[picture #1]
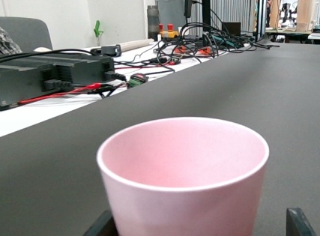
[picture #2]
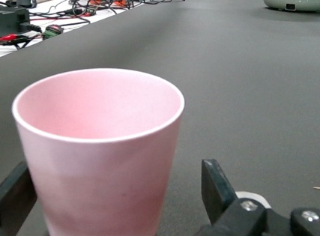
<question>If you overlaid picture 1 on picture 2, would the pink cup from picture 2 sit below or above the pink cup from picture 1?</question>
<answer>above</answer>
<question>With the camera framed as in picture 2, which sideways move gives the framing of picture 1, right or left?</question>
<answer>left</answer>
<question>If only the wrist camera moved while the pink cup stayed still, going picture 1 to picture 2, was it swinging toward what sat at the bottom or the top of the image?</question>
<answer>the bottom</answer>
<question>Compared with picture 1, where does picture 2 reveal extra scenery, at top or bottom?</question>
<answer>bottom</answer>
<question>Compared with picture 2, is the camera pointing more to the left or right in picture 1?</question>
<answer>left</answer>
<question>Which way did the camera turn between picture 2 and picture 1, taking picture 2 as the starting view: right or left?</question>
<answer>left</answer>
